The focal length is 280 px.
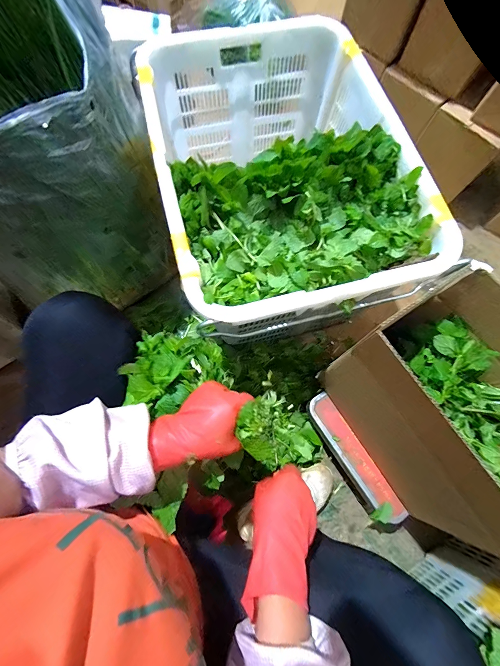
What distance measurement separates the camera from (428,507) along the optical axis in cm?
48.8

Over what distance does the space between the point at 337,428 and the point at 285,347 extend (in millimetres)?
239

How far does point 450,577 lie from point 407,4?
4.091 ft

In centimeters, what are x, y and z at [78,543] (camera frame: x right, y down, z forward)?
(-11.2, 13.6, 18.4)

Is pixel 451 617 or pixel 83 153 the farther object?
pixel 83 153

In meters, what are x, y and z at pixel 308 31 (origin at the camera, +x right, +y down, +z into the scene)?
(0.132, -0.673, 0.635)

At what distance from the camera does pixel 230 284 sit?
48.4 centimetres

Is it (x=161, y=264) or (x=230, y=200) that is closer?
(x=230, y=200)

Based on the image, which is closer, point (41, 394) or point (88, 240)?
point (41, 394)

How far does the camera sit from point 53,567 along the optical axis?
0.548 ft

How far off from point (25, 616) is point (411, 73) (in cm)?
113.8

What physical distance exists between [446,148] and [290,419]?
0.823m

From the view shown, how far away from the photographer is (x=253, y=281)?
493 millimetres

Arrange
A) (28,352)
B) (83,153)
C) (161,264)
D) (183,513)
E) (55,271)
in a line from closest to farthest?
(28,352)
(83,153)
(183,513)
(55,271)
(161,264)

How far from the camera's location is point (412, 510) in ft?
1.706

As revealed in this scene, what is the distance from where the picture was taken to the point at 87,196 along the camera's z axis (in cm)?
47.4

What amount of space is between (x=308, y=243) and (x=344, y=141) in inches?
7.42

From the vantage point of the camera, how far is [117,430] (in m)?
0.316

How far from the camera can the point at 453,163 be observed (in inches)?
30.27

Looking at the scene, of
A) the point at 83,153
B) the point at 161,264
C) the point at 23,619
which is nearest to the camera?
the point at 23,619

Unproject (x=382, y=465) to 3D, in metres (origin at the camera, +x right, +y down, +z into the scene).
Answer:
(0.268, 0.269, 0.574)

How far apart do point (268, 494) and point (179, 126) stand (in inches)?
34.30

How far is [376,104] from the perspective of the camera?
0.567 metres
